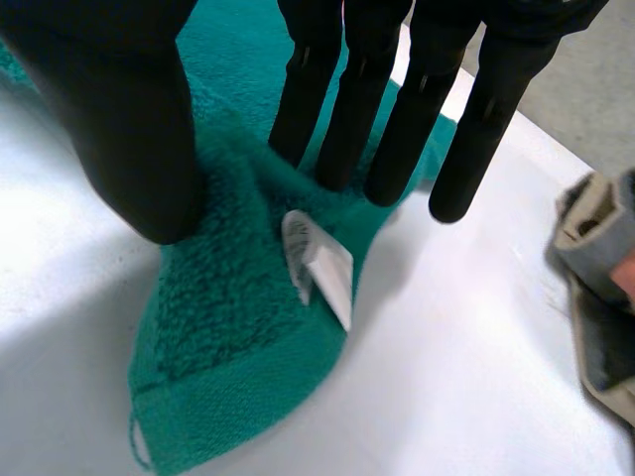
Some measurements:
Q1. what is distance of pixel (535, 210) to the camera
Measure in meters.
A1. Roughly 0.299 meters.

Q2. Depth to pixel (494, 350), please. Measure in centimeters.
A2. Roughly 17.6 centimeters.

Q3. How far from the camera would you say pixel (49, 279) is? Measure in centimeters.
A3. Roughly 11.3 centimeters.

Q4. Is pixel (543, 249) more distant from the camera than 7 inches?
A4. Yes.

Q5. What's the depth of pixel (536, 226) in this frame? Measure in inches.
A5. Roughly 11.1 inches.

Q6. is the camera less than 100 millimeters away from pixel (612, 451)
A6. No.

